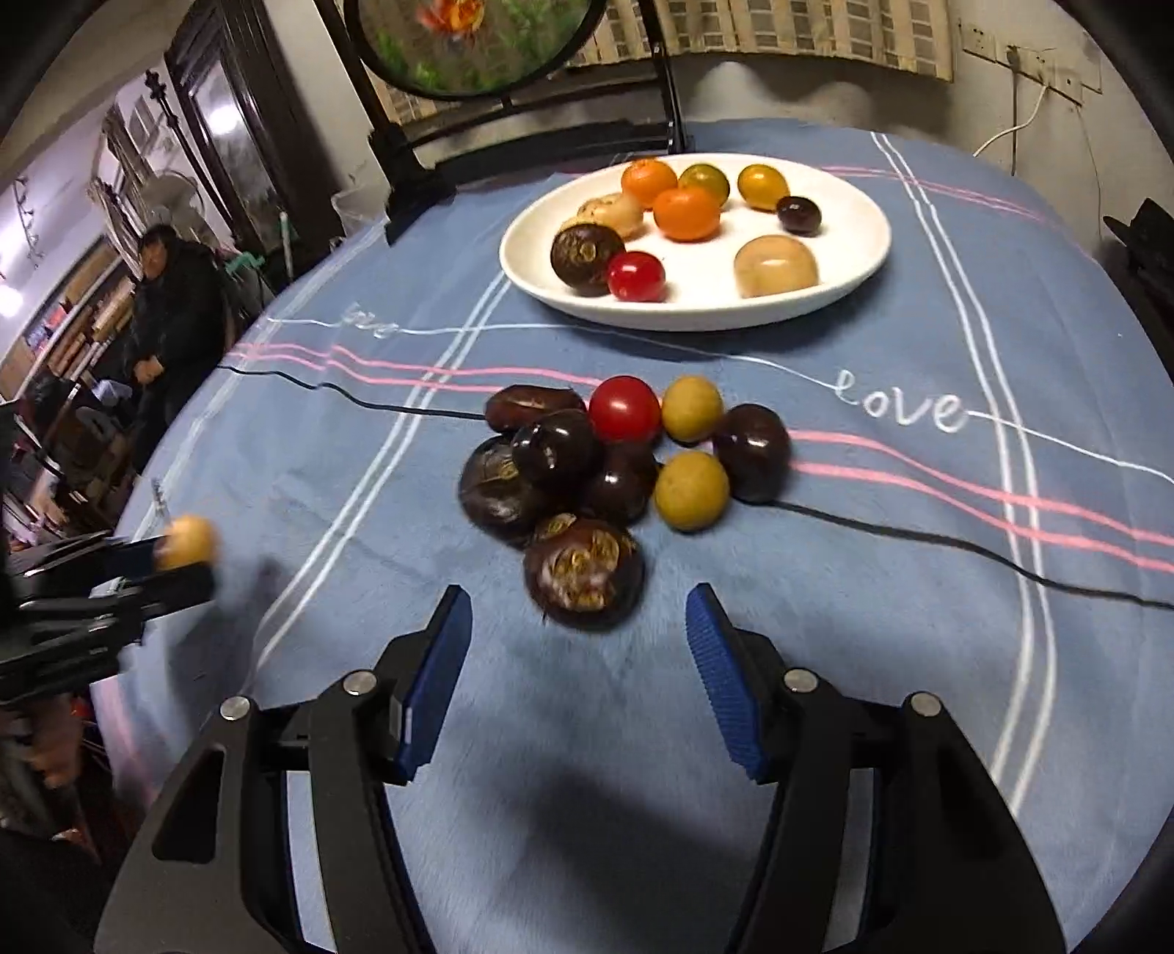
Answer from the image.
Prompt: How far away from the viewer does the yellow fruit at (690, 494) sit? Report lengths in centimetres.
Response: about 15.0 cm

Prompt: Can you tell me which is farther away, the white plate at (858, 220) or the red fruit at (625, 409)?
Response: the white plate

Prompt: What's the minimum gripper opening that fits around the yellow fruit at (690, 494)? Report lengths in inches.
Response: about 1.1 in

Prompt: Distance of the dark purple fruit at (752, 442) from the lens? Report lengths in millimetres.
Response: about 149 mm

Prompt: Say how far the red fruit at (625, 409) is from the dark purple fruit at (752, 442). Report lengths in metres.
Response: about 0.052 m

